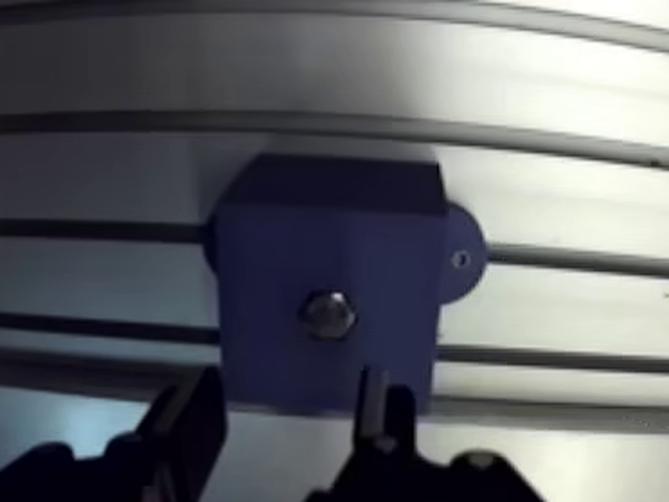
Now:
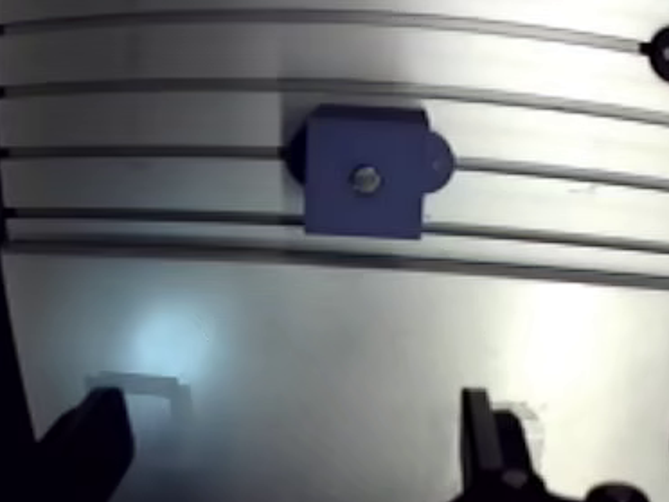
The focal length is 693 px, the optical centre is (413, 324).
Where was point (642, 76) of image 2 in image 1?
out of view
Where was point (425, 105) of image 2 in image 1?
[437, 156]
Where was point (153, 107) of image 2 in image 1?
[3, 160]
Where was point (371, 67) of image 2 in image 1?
[345, 91]
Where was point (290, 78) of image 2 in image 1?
[208, 110]
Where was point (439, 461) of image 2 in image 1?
out of view
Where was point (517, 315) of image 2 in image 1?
[570, 476]
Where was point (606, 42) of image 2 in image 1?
out of view
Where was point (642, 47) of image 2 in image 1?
out of view
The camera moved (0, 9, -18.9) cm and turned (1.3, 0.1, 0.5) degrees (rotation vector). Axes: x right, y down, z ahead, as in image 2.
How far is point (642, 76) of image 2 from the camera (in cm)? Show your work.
Match in image 1: out of view, so can't triangulate
Depth by eye ~ 45.4 cm
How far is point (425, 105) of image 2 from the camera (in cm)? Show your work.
Match in image 1: (437, 156)
Lens distortion: too large to triangulate
Depth by eye ~ 46.4 cm
